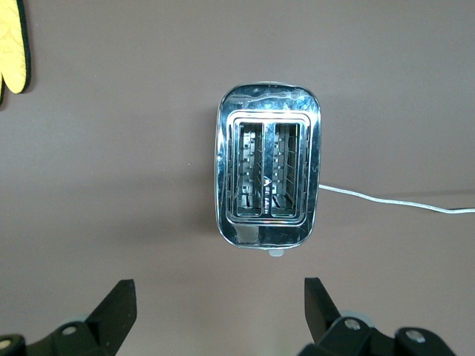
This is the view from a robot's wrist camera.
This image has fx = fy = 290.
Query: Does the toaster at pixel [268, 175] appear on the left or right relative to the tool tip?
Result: right
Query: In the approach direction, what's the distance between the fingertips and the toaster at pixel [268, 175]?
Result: 264mm
